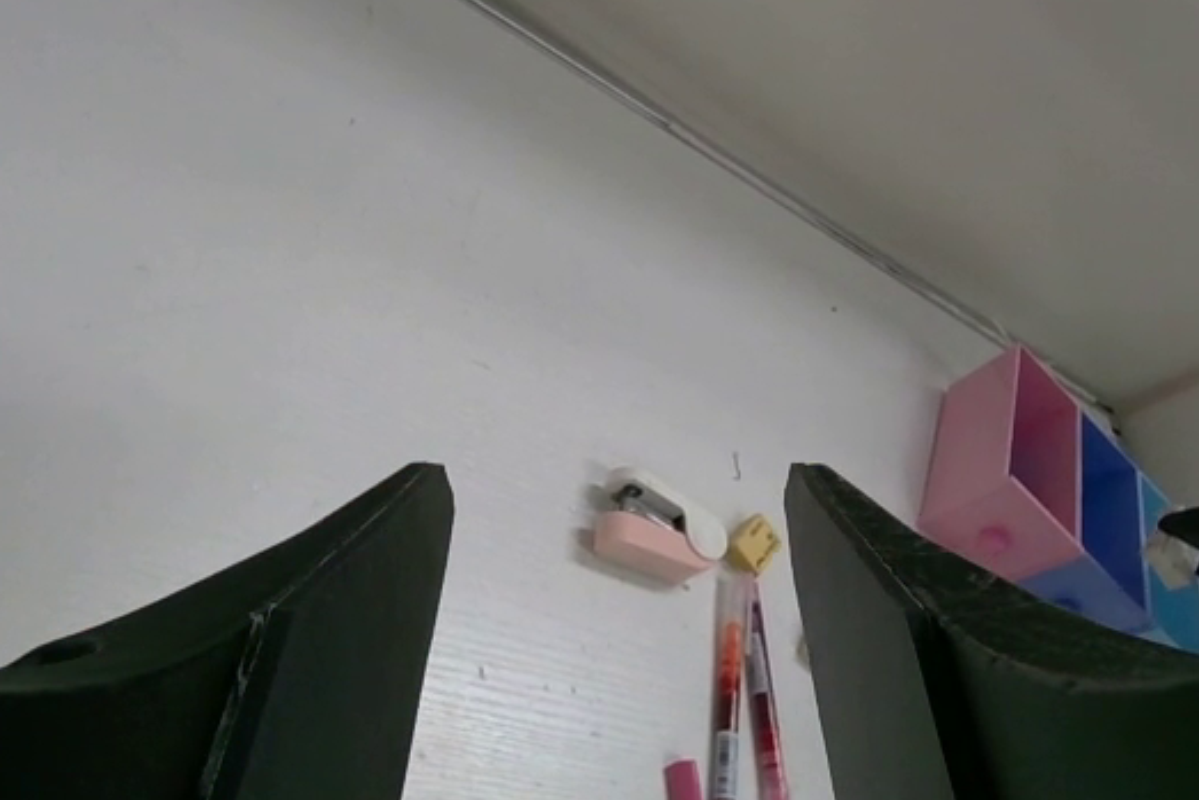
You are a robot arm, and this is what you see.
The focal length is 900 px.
### Where along the depth axis is the pink cap at pixel (682, 775), counting from the camera? Measure in mm.
380

### How wide does the hand have to open to take the small pink-and-beige stapler-like block at pixel (652, 530)? Measure in mm.
41

### Say how far the pink cap at pixel (682, 775) is from the small yellowish-beige eraser block at pixel (753, 546). Measure in mm.
128

